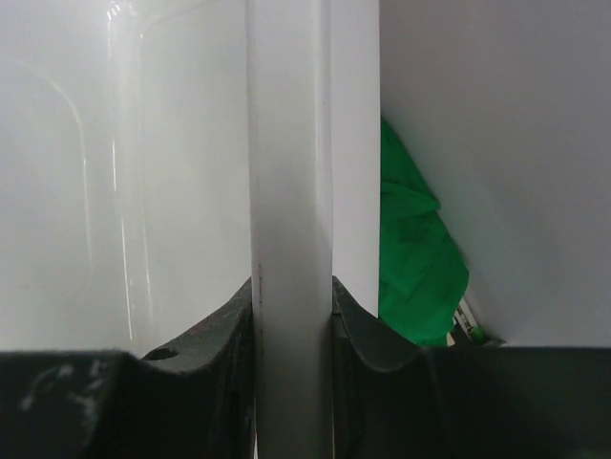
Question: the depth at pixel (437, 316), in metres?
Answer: ~0.461 m

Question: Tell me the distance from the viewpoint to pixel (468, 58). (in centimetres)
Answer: ~31.2 cm

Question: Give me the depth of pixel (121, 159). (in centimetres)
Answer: ~32.8 cm

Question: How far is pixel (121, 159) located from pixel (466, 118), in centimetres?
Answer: ~32.0 cm

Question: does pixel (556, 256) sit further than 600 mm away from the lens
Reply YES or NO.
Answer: NO

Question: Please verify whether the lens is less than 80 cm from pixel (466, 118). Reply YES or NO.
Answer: YES

